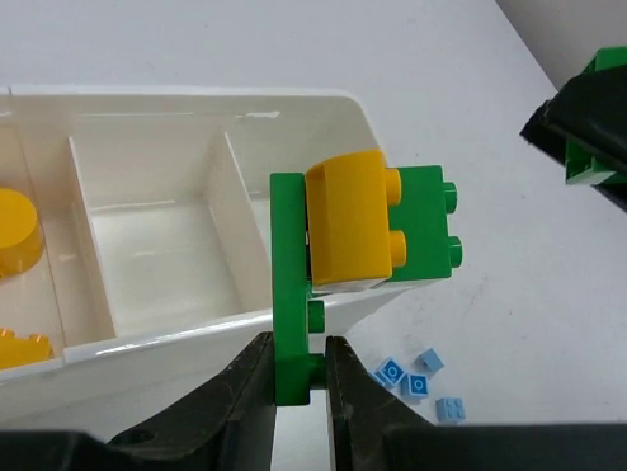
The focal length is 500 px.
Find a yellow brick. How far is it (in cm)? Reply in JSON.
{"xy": [345, 222], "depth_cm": 11.5}
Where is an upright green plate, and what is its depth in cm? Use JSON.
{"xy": [290, 260], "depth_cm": 13.2}
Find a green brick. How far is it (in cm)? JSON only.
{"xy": [422, 234], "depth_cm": 12.9}
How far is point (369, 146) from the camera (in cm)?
31.7
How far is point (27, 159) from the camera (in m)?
0.267
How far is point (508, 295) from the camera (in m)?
0.433
